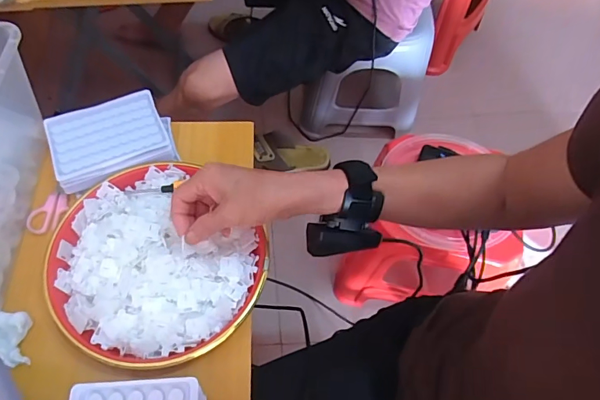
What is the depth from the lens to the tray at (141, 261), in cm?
42.3
